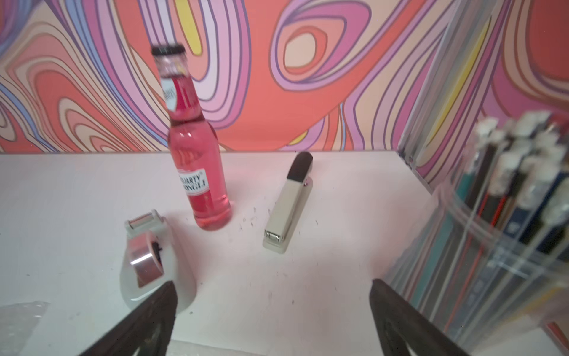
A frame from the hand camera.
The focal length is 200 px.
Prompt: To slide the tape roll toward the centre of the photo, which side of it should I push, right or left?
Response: left

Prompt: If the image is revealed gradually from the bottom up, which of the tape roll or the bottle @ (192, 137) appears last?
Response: the bottle

